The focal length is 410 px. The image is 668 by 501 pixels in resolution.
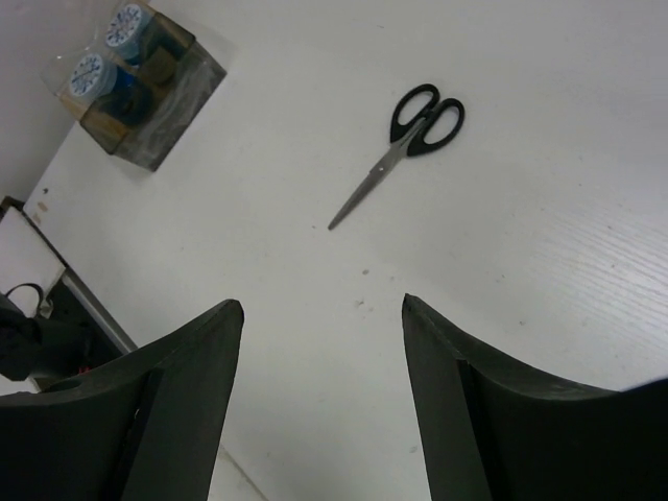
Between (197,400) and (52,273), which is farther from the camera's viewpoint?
(52,273)

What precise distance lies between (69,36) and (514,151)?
62.8 cm

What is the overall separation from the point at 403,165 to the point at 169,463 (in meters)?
0.320

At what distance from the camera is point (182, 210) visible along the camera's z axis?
46.9cm

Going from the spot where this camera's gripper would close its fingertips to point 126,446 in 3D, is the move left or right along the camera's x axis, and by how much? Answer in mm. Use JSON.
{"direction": "left", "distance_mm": 30}

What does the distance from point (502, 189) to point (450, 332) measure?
253mm

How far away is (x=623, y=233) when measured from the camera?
282mm

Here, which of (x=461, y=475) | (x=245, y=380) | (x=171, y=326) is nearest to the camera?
(x=461, y=475)

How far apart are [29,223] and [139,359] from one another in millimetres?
647

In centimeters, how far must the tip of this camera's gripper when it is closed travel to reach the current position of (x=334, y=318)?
21.3

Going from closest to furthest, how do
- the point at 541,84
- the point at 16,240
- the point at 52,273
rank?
the point at 541,84 → the point at 52,273 → the point at 16,240

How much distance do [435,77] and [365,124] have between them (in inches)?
2.96

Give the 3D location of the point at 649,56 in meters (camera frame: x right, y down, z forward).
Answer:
(0.233, -0.146, 0.303)

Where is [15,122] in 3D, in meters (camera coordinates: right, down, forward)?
(-0.464, -0.189, 0.589)

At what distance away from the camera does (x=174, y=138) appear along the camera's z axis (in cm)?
49.5

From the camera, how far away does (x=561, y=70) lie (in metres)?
0.328

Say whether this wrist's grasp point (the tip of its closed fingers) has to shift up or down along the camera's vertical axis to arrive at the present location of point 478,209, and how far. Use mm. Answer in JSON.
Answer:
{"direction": "up", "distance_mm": 54}

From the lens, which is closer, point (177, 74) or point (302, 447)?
point (302, 447)

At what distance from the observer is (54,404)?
0.054 meters

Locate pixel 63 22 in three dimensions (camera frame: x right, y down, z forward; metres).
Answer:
(-0.383, -0.324, 0.572)

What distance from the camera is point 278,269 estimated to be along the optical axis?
39.5 centimetres

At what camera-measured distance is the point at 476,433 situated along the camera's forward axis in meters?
0.071

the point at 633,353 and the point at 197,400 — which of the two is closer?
the point at 197,400

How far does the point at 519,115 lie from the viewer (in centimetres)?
33.3

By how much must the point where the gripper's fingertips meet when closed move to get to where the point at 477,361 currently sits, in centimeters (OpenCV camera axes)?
(3.5, 0.3, -6.4)

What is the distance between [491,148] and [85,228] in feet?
1.644

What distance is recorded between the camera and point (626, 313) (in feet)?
0.889
